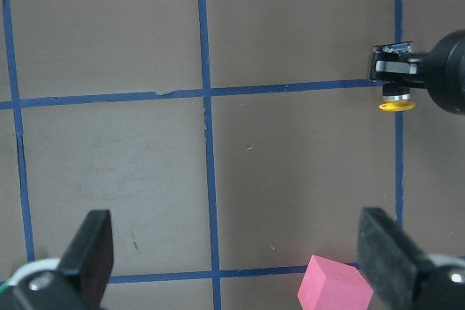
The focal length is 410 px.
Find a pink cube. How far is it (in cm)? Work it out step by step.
Position in the image: (334, 294)
Edges: (301, 285), (367, 307)
Apparent span = sqrt((367 - 301)^2 + (307 - 285)^2) = 70 px
Real span: about 8.0 cm
Depth = focal length * real span / apparent span = 410 * 8.0 / 70 = 46.9 cm
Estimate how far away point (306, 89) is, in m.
0.51
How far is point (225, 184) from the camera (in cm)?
52.0
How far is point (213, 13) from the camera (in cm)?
50.0
